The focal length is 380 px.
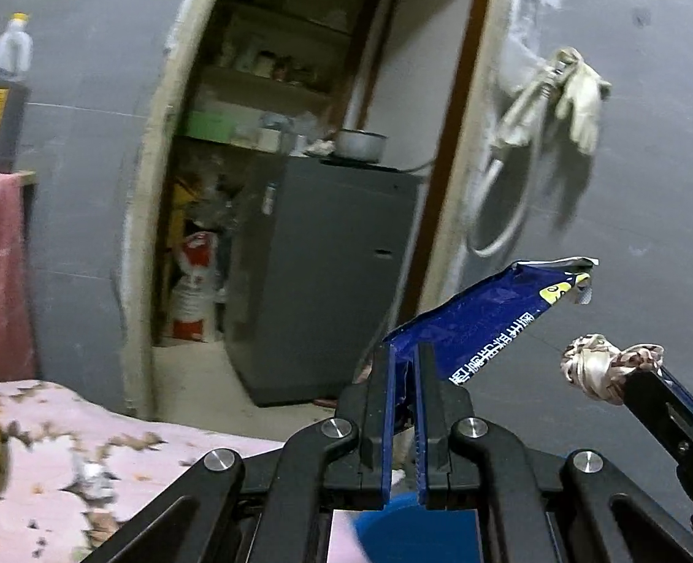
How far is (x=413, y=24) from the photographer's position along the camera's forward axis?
56.95 inches

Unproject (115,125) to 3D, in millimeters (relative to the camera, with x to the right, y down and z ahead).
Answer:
(-421, -262, 534)

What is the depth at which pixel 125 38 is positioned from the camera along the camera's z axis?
0.481 m

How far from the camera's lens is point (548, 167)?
0.778 m

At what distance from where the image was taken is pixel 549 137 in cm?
77.1

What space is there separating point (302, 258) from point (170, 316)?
80.3 centimetres

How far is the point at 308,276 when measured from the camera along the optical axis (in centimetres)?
117.8

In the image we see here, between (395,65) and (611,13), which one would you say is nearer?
(611,13)

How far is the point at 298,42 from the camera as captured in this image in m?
1.730

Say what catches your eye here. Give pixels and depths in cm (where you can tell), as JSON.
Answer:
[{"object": "pink flowered tablecloth", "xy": [41, 507]}, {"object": "crumpled wrapper", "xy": [599, 366], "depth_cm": 13.3}, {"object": "grey fridge", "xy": [330, 273], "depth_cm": 120.9}, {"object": "doorway", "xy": [324, 151]}, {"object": "flat blue snack wrapper", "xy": [489, 316], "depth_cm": 13.9}]

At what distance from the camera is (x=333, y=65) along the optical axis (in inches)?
72.01

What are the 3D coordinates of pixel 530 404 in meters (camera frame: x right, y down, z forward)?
(0.426, 0.300, 0.783)

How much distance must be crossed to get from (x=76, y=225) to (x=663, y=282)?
109.0cm

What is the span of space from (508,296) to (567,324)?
2.329 feet

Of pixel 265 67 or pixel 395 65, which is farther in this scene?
pixel 265 67

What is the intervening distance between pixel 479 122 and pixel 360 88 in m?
1.203

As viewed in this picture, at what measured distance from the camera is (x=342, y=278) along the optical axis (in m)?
1.235

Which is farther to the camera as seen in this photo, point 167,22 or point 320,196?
point 320,196
